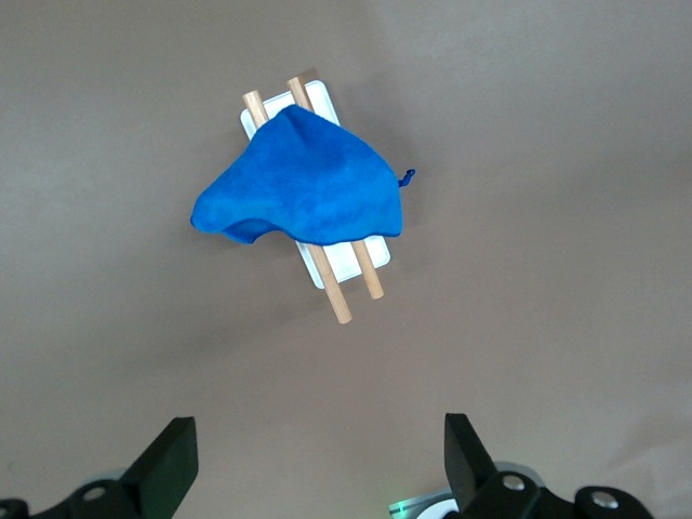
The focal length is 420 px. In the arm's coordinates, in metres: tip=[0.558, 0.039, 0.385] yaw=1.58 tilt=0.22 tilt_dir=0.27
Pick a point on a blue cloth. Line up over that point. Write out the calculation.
Blue cloth: pixel (308, 181)
Where the gripper would land: (323, 249)
Offset right in the picture: about -0.010 m
Offset up in the picture: about 0.069 m
Picture right, in the arm's axes = (cos(yaw), sin(yaw)) = (cos(1.58), sin(1.58)) = (-0.009, 1.000)
Picture up, in the arm's axes = (-sin(yaw), cos(yaw)) = (-1.000, -0.009)
Move = offset right * picture right + offset up * picture up = -0.010 * (-0.009, 1.000) + 0.069 * (-1.000, -0.009) = (-0.069, -0.011) m
Target = tip + move = (0.558, 0.039) + (-0.069, -0.011) = (0.489, 0.028) m
Length of the move = sqrt((-0.069)^2 + (-0.011)^2) = 0.070 m
Lined up before the move (within 0.02 m)? 0.070 >= 0.02, so no
